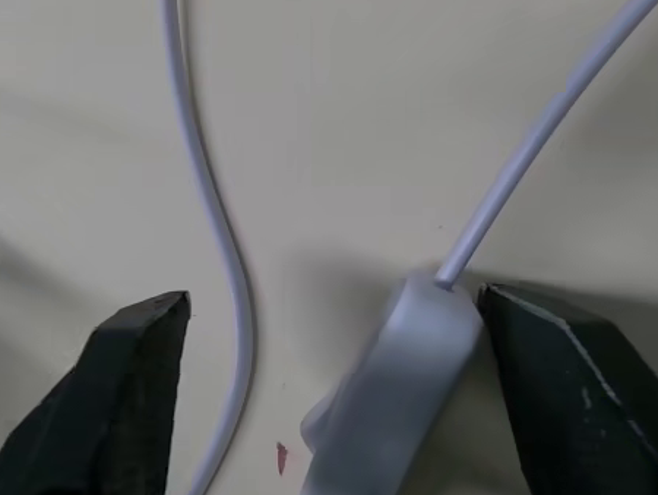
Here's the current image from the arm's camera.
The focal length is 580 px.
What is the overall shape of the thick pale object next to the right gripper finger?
Elongated box with rounded edges

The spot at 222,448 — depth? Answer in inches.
approx. 5.8 in

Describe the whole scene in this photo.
Two dark gripper fingers reach in from the lower left and lower right over a plain cream surface. Next to the right finger is a white plastic object with a cable coming out of its top end, and another stretch of white cable curves down the left side. A small reddish mark is visible on the surface near the bottom.

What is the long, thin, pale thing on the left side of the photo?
A white cable

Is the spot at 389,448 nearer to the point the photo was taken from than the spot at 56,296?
yes

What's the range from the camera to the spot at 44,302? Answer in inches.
approx. 7.4 in

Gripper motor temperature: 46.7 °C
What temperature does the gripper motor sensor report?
46.7 °C

